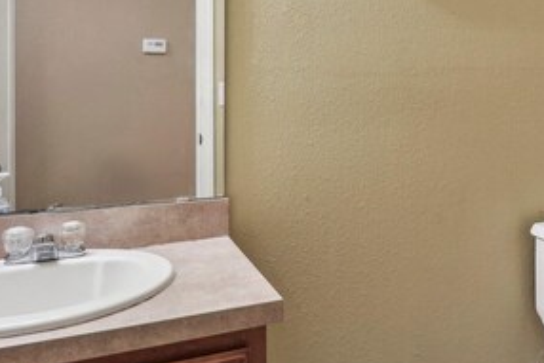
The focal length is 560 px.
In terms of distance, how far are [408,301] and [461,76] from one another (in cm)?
75

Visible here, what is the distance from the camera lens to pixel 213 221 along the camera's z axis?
1.58 metres

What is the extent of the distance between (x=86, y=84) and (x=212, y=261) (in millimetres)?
550

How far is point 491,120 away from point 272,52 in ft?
2.60

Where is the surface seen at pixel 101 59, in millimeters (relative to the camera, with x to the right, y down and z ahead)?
(-421, -316, 1493)

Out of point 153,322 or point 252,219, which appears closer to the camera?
point 153,322

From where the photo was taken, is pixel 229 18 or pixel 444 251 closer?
pixel 229 18

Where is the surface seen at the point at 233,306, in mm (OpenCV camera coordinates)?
(-62, 224, 1104)

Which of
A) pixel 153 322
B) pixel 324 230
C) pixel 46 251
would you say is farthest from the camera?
pixel 324 230

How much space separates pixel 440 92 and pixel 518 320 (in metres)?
0.87

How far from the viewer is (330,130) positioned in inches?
65.1

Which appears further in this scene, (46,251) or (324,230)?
(324,230)

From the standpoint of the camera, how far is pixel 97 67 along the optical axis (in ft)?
4.91

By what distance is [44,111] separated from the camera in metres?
1.49

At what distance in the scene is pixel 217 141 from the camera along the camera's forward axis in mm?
1566

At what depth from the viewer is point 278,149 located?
1627mm

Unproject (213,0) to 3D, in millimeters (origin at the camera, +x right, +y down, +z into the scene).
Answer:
(-153, -489, 1505)

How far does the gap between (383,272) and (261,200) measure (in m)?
0.46

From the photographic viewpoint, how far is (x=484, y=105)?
1.78m

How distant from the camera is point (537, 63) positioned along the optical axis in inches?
71.3

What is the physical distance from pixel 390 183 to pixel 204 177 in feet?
1.86

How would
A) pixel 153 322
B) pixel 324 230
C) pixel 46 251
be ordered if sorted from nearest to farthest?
pixel 153 322 → pixel 46 251 → pixel 324 230

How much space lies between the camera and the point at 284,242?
5.50ft
